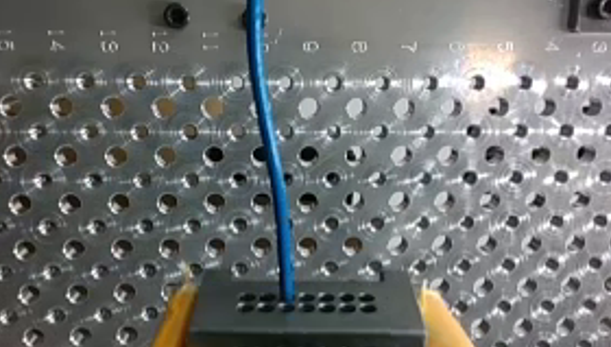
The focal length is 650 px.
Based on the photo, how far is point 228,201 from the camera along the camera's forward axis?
28.0 centimetres

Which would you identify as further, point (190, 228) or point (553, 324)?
point (553, 324)

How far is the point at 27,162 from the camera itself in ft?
0.885

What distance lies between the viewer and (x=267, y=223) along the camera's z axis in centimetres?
28.3

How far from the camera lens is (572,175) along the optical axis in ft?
0.951

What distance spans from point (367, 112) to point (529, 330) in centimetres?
12.9

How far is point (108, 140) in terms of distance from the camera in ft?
0.888

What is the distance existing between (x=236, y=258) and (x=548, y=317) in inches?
5.77

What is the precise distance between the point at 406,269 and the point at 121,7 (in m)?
0.163

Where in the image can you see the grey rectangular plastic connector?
(308,315)

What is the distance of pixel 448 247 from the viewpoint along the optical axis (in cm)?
29.3

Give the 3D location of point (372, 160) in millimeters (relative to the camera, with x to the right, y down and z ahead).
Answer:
(28, -6, 282)

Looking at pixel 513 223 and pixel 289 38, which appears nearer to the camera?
pixel 289 38

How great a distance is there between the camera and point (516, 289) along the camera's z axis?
0.298m

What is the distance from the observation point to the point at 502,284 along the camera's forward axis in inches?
11.70

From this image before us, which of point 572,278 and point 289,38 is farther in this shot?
point 572,278

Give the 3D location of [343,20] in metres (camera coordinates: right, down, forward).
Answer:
(0.015, -0.061, 0.269)

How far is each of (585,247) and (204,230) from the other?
17.1 centimetres
